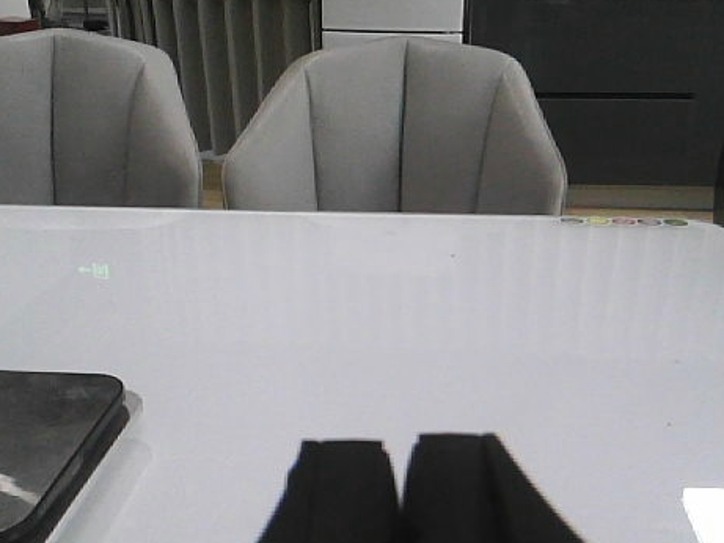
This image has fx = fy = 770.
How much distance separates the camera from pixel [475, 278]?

Roughly 69.5cm

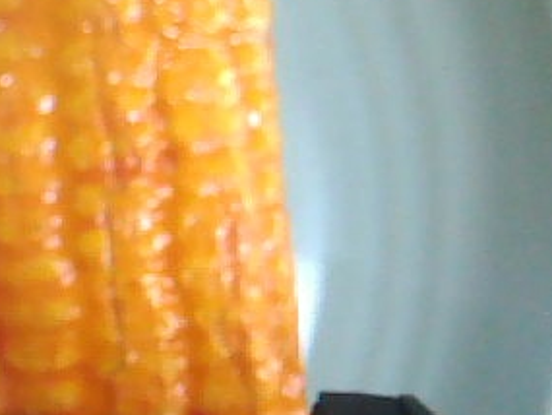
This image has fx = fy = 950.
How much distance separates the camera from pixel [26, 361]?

Roughly 8.3cm

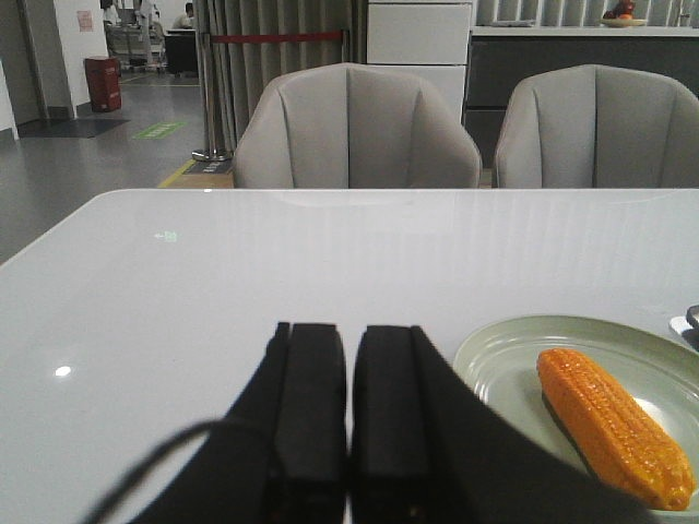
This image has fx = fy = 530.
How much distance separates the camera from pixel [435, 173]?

Roughly 107.9cm

